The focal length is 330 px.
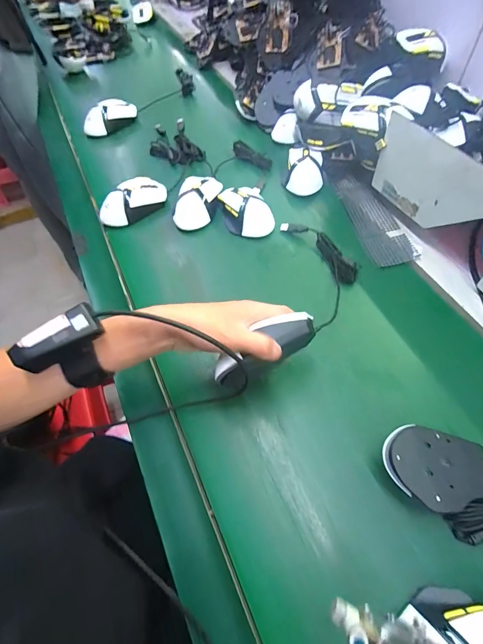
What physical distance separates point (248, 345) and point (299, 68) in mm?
692

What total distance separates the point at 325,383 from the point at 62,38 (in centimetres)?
140.9

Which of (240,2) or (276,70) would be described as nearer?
(276,70)

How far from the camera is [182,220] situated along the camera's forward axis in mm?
586

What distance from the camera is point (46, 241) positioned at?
1877 millimetres

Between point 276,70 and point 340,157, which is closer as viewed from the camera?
point 340,157

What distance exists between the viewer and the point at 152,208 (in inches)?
23.82

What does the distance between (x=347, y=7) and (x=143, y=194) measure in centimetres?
57.8

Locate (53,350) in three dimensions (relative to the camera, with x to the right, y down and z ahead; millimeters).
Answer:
(-161, 24, 296)

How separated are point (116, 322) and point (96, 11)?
130.0 centimetres

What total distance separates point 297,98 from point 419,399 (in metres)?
0.581

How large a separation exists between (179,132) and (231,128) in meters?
0.122

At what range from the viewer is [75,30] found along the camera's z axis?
109.3 centimetres

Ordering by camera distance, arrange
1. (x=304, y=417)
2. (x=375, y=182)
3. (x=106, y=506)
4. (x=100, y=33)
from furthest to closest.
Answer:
(x=100, y=33) > (x=375, y=182) > (x=106, y=506) > (x=304, y=417)

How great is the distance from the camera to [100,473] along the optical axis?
51.9 centimetres

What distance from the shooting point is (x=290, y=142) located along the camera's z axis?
68.4 cm

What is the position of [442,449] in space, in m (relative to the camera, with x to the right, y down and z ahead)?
(0.201, 0.127, 0.325)

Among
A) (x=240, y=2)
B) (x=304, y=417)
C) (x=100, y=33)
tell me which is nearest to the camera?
(x=304, y=417)

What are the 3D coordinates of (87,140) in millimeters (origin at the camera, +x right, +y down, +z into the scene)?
(-347, -412, 774)

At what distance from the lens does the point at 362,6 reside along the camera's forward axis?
674 millimetres

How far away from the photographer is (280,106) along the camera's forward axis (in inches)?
28.01

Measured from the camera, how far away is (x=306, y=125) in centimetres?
63.3
